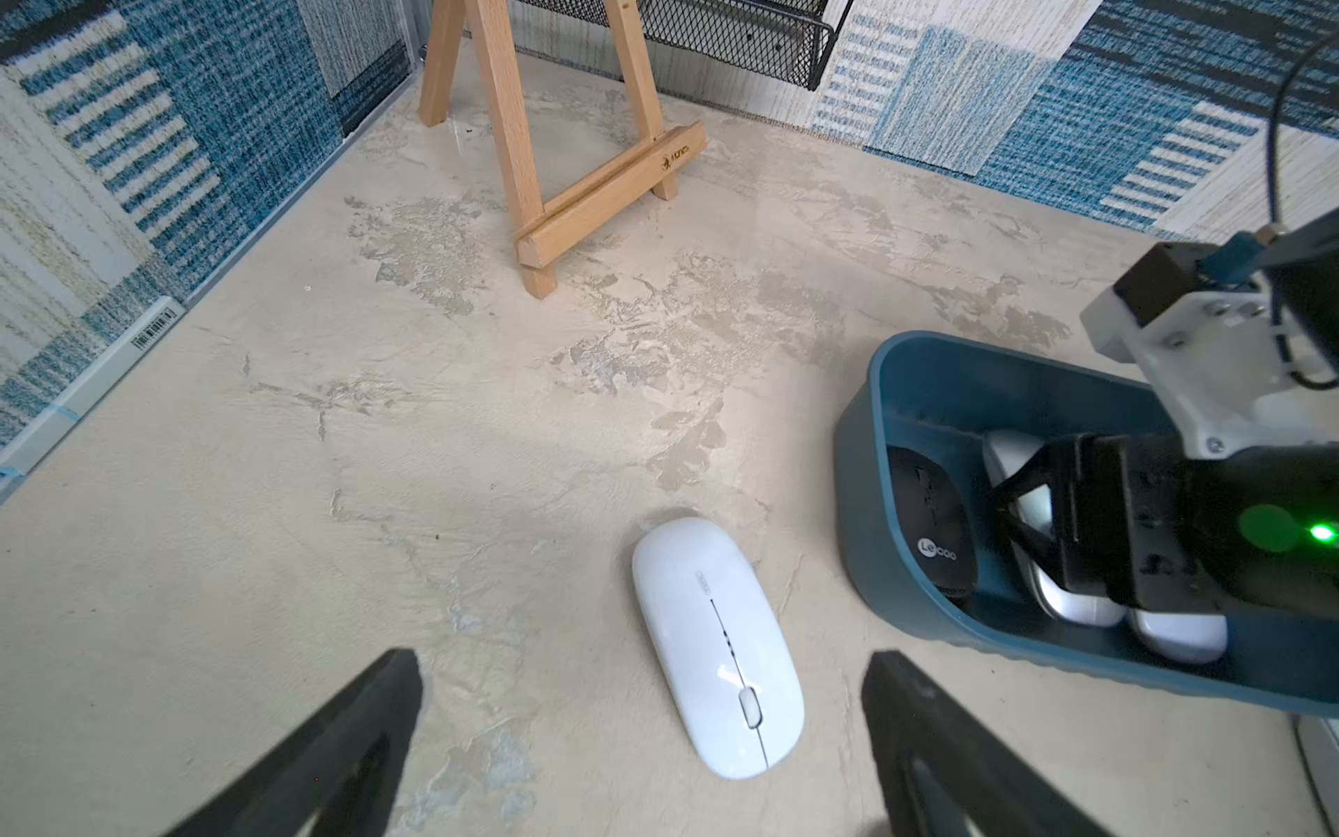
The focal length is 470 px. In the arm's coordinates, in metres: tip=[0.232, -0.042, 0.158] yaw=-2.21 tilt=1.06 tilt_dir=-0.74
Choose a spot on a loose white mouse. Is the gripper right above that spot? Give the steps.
Loose white mouse: pixel (717, 644)
Going straight down, the gripper lands at: (592, 706)
Offset right in the picture: about 0.052 m
Offset up in the picture: about 0.020 m
Picture right, in the arm's axes = (cos(yaw), sin(yaw)) = (cos(-2.21), sin(-2.21)) = (-0.597, -0.803)
Picture up, in the arm's axes = (-sin(yaw), cos(yaw)) = (0.803, -0.597)
Move = offset right * picture right + offset up * picture up = 0.052 * (-0.597, -0.803) + 0.020 * (0.803, -0.597) = (-0.015, -0.054) m
New position = tip + move = (0.232, -0.042) + (-0.015, -0.054) = (0.217, -0.096) m
Distance to move = sqrt((-0.015)^2 + (-0.054)^2) = 0.056 m
Lined up (within 0.02 m)? 0.056 >= 0.02, so no
